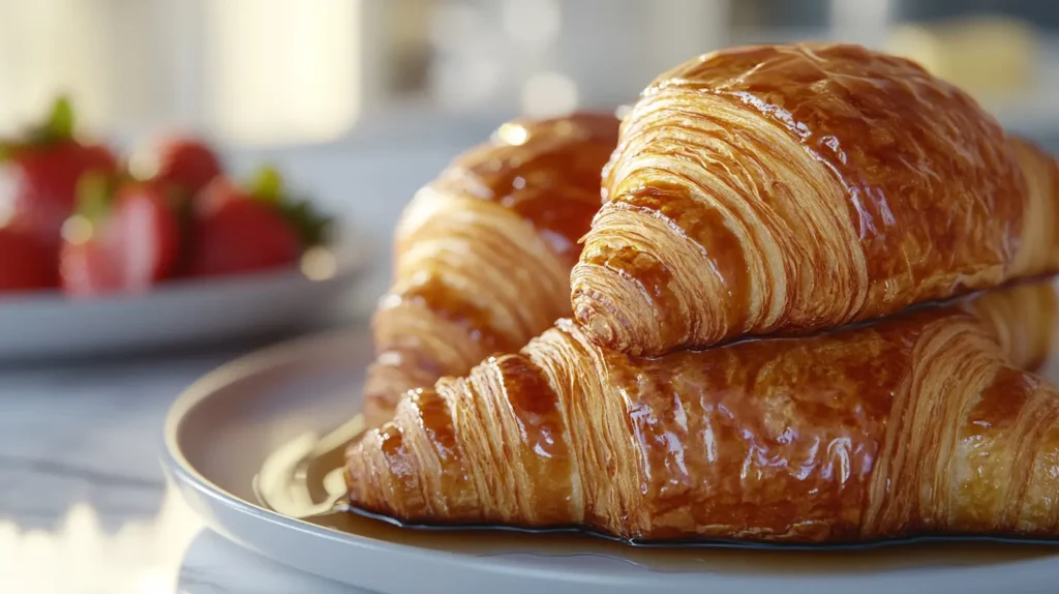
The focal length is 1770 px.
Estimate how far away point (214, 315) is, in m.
0.533
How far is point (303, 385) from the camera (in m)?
0.473
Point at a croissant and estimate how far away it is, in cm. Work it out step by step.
Location: (487, 254)
Opposite edges: (366, 418), (591, 113)
Span in pixels = √((591 − 366)² + (418 − 113)²) = 379 px
Real span ≈ 9.0 cm
Depth = focal length × real span ÷ span in pixels = 1770 × 9.0 ÷ 379 = 42.0 cm
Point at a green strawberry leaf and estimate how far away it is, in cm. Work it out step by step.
Location: (292, 207)
Opposite edges: (256, 174), (326, 241)
Span in pixels = √((326 − 256)² + (241 − 174)²) = 97 px
Real span ≈ 3.4 cm
Depth = focal length × real span ÷ span in pixels = 1770 × 3.4 ÷ 97 = 62.0 cm
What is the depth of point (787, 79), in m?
0.380
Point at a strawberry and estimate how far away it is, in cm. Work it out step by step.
Location: (250, 227)
Opposite edges: (191, 237), (326, 219)
Span in pixels = √((326 − 191)² + (237 − 219)²) = 136 px
Real span ≈ 4.5 cm
Depth = focal length × real span ÷ span in pixels = 1770 × 4.5 ÷ 136 = 58.6 cm
